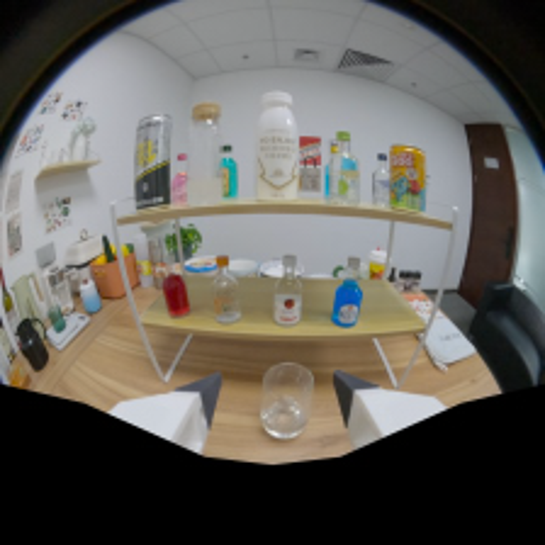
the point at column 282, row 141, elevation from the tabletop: 40.0cm.
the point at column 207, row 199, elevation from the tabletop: 33.5cm.
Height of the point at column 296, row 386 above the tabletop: 9.0cm.
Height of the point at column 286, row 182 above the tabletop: 35.2cm.
